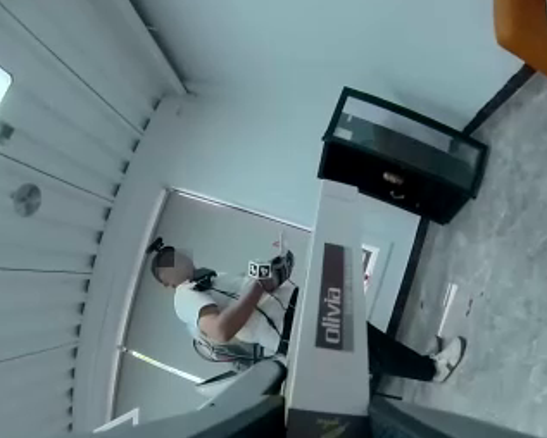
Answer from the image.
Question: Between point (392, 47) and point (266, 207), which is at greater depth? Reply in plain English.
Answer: Point (266, 207) is further.

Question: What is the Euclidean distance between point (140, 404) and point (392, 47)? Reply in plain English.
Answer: Straight line: 3.85 m.

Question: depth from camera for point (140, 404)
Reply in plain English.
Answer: It's about 2.31 m away.

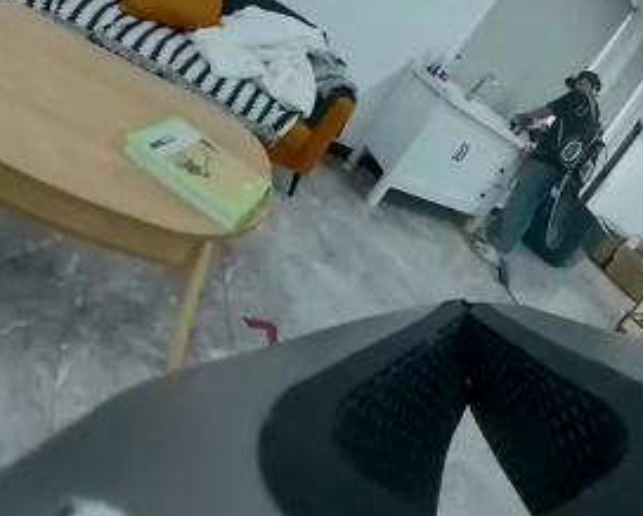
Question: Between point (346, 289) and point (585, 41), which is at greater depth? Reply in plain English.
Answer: Point (585, 41) is further.

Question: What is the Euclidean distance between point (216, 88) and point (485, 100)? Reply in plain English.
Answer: Straight line: 1.92 m.

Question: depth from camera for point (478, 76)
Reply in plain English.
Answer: It's about 2.07 m away.

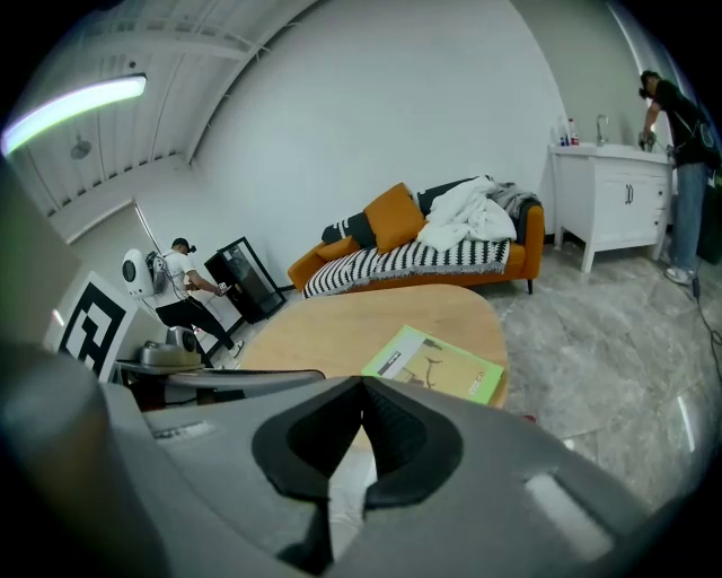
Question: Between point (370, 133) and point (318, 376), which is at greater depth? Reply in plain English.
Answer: Point (370, 133) is further.

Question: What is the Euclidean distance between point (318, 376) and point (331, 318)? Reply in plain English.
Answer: Straight line: 0.54 m.

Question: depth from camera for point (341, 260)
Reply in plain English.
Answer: It's about 1.40 m away.

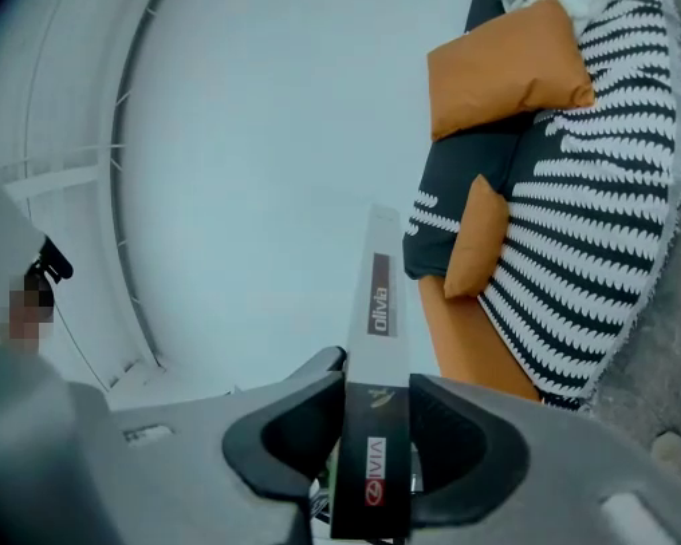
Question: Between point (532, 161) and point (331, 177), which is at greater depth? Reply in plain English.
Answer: Point (331, 177) is further.

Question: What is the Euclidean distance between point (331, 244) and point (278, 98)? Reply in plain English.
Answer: Straight line: 0.70 m.

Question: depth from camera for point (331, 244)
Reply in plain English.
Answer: It's about 0.93 m away.

